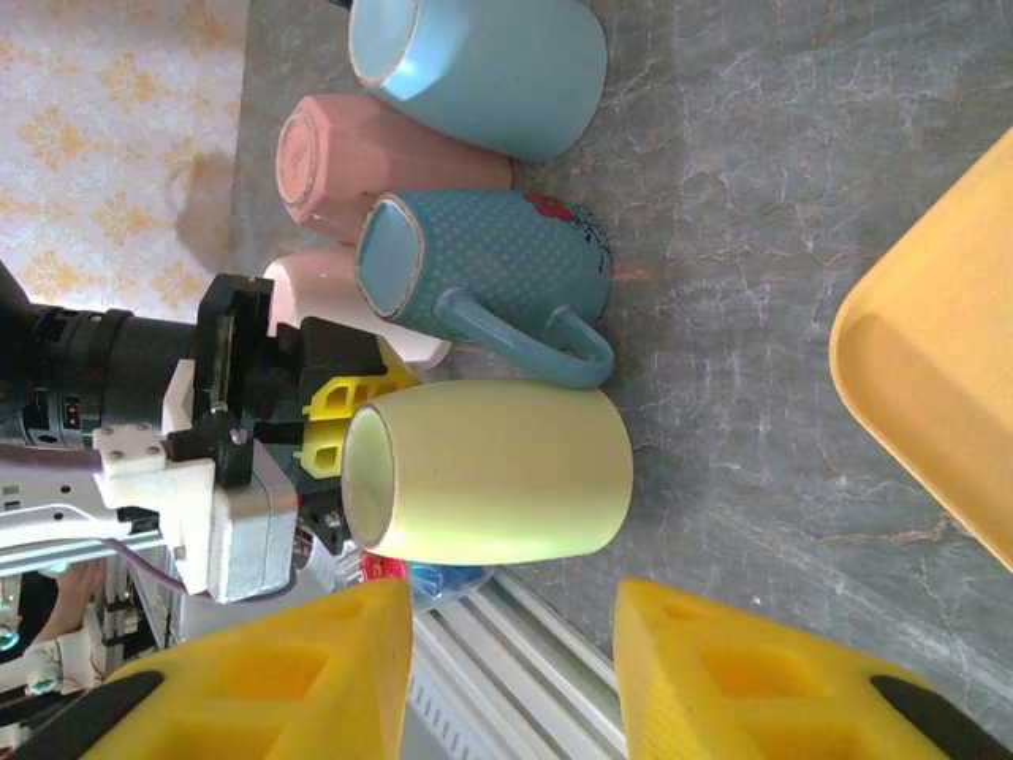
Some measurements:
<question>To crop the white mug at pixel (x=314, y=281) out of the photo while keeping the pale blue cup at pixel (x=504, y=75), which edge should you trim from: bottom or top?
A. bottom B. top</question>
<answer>A.</answer>
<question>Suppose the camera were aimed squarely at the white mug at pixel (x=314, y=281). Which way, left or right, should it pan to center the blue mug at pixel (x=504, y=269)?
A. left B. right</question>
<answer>B.</answer>
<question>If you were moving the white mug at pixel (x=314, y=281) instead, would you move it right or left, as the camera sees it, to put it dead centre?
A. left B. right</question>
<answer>B.</answer>
